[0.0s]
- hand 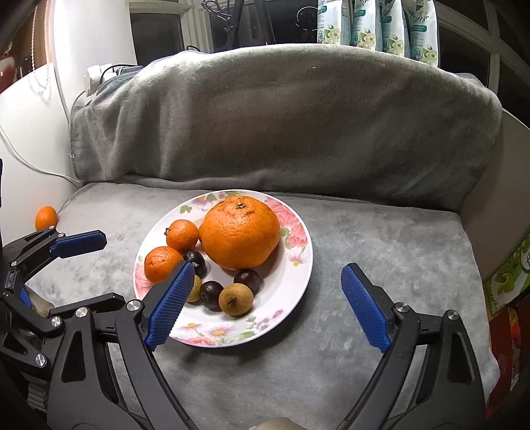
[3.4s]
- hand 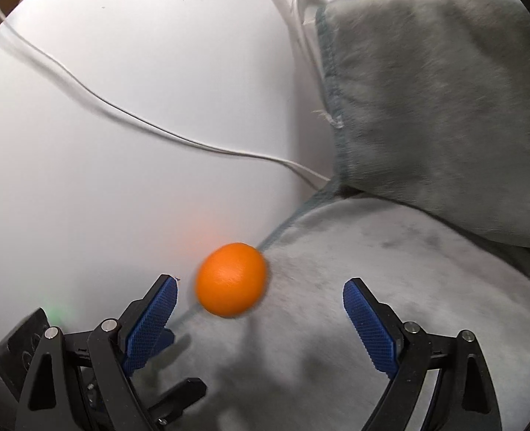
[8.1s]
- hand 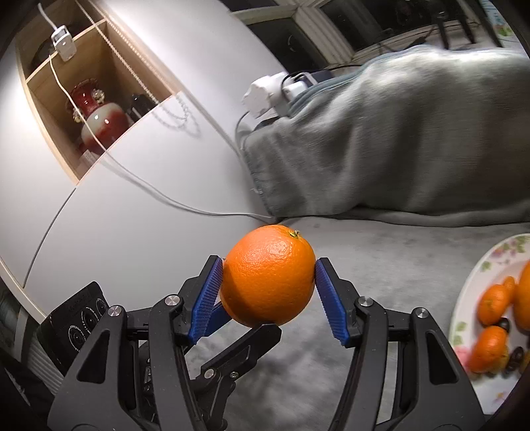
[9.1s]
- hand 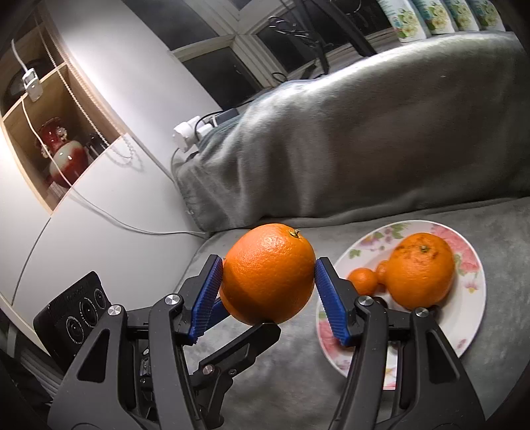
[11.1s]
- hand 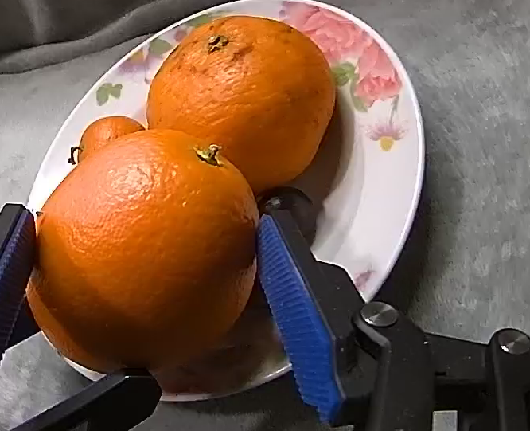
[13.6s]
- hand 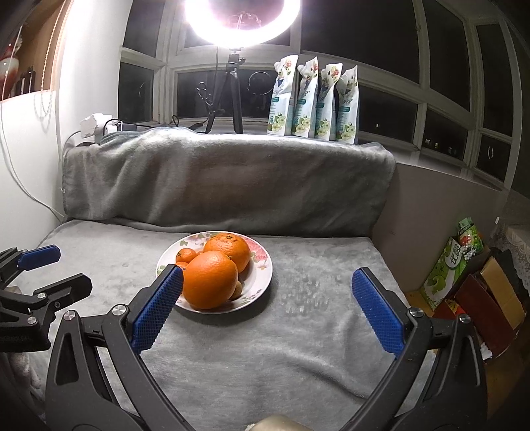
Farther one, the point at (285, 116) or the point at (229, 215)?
Farther: the point at (285, 116)
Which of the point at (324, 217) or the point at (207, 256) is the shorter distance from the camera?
That would be the point at (207, 256).
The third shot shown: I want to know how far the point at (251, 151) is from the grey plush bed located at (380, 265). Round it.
Straight line: 13 inches.
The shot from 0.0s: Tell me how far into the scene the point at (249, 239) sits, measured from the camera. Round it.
Somewhere near 6 inches.
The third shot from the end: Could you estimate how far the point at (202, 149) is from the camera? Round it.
I'd estimate 14 inches.
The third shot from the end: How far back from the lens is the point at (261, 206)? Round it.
Approximately 15 inches.
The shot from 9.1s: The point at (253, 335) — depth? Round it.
It's 4 inches away.
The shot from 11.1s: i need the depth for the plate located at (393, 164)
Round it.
6 inches from the camera.
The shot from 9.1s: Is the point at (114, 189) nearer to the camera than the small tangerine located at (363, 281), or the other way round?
The small tangerine located at (363, 281) is closer.
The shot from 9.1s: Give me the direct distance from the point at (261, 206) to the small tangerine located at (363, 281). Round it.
I get 9 inches.
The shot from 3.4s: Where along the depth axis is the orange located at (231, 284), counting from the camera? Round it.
Its depth is about 7 inches.
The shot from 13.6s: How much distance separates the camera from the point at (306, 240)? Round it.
The depth is 16 inches.
